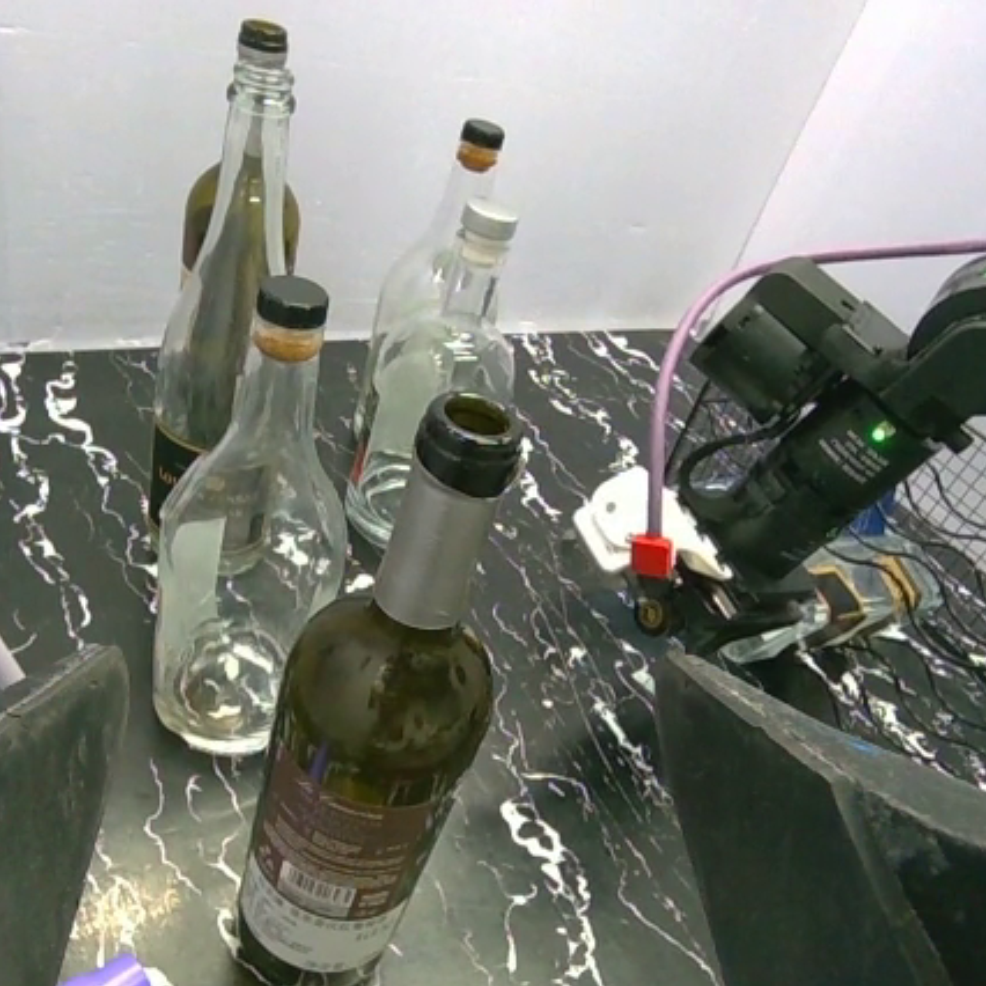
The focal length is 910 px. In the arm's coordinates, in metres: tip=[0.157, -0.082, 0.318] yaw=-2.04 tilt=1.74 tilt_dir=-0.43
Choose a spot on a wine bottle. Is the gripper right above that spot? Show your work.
Wine bottle: pixel (241, 221)
Spot straight below the gripper: below the image
Gap right in the image ≈ -0.066 m
Gap up in the image ≈ 0.361 m
Image right, in the arm's axes = (cos(yaw), sin(yaw)) = (cos(-2.04), sin(-2.04)) = (-0.452, -0.892)
Image up, in the arm's axes = (-sin(yaw), cos(yaw)) = (0.892, -0.452)
Move = gap right * image right + gap up * image up = -0.066 * (-0.452, -0.892) + 0.361 * (0.892, -0.452) = (0.352, -0.104) m
New position = tip + move = (0.157, -0.082) + (0.352, -0.104) = (0.509, -0.186) m
Distance to move = sqrt(0.352^2 + (-0.104)^2) = 0.367 m
Lined up (within 0.02 m)? 0.367 >= 0.02, so no
